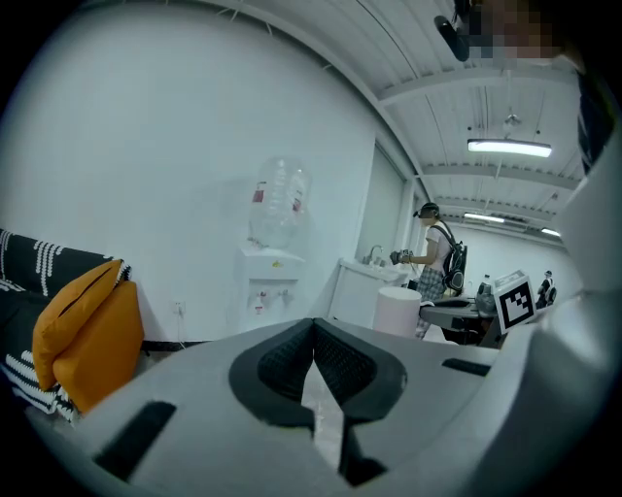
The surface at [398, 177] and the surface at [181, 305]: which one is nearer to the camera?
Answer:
surface at [181, 305]
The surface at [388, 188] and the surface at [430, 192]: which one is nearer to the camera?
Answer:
surface at [388, 188]
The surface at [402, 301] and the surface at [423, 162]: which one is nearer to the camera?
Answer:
surface at [402, 301]
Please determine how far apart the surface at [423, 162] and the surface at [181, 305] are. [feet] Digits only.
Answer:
13.3
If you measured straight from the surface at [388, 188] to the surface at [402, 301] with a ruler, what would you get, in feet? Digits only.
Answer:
8.2
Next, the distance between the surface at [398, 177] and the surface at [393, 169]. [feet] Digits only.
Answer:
1.0
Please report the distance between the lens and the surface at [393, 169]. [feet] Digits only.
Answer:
7.4
